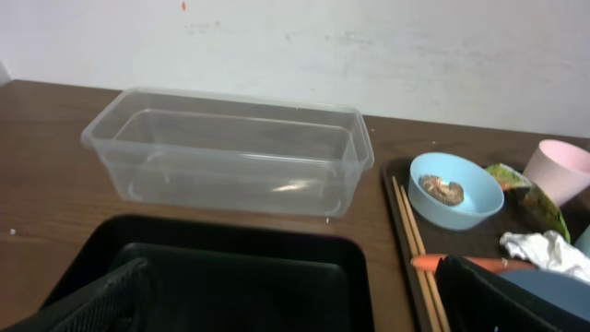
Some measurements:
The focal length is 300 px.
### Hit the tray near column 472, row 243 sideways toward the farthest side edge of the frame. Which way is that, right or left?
left

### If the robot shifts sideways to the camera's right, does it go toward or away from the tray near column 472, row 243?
toward

